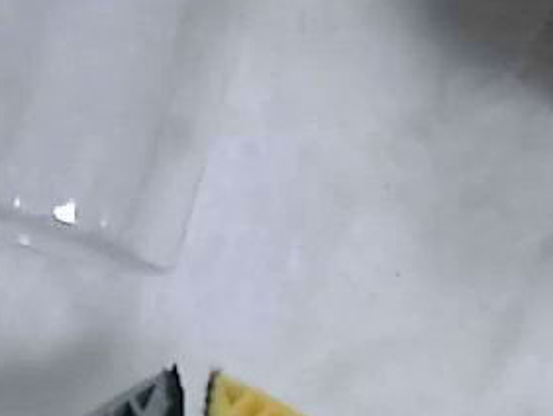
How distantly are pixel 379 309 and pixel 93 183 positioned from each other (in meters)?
0.057

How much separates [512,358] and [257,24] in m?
0.078

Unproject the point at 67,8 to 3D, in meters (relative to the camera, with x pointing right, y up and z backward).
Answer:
(-0.039, 0.037, -0.163)

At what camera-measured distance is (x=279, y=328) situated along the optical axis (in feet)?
0.528

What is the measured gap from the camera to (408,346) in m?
0.161

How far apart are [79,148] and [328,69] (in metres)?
0.050

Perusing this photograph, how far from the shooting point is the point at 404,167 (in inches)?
6.65

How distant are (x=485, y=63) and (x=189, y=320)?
0.075 m

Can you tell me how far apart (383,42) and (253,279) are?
52 millimetres

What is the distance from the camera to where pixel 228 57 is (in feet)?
0.549

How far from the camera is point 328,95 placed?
0.170m

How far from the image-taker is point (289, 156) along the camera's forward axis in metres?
0.167

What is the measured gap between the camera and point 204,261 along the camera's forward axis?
16.2 cm

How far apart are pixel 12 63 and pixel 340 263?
0.071 meters

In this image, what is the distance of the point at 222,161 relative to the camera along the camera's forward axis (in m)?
0.165

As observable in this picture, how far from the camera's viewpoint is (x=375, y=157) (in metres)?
0.169

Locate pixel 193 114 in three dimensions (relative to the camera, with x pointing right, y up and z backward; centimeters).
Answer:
(-1.5, 1.7, -16.3)

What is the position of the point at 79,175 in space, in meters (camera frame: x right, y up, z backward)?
(-0.035, 0.006, -0.158)
